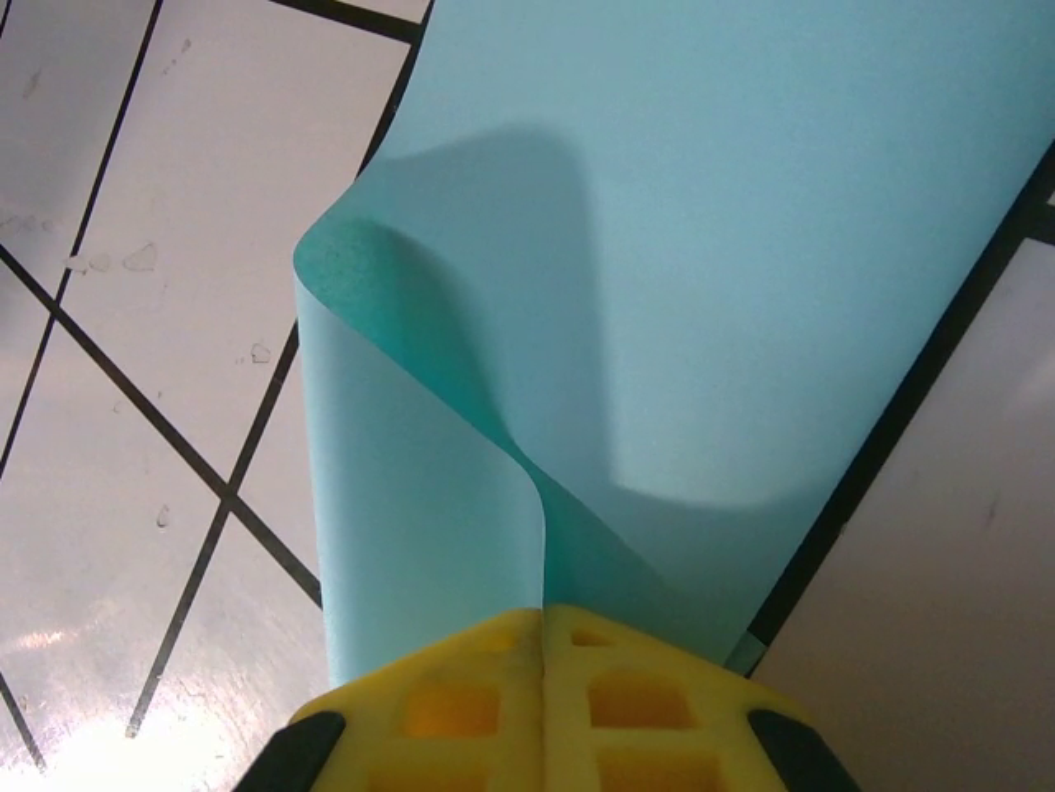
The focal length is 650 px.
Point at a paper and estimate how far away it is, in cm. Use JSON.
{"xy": [744, 246], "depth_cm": 8.6}
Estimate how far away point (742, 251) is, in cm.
8.6
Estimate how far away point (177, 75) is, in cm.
16.3
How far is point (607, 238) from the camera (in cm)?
9.6
